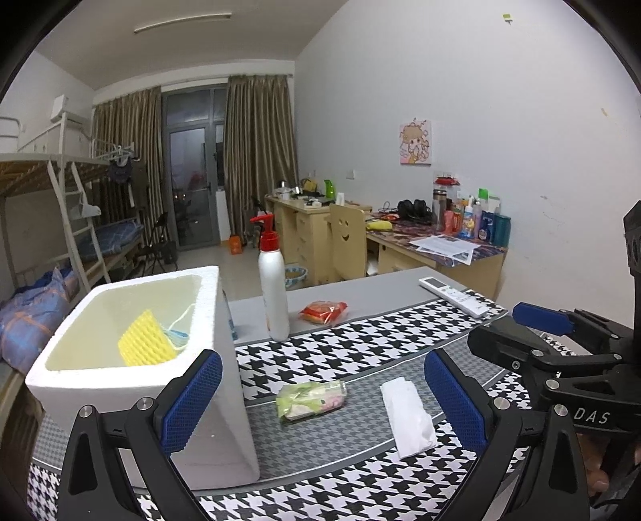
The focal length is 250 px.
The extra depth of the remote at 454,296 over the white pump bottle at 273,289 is 13 centimeters.
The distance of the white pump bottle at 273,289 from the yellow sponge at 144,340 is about 20 centimeters.
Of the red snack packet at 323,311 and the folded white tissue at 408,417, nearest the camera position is the folded white tissue.
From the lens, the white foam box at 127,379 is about 10 centimeters away.
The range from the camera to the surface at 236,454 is 14 centimeters.
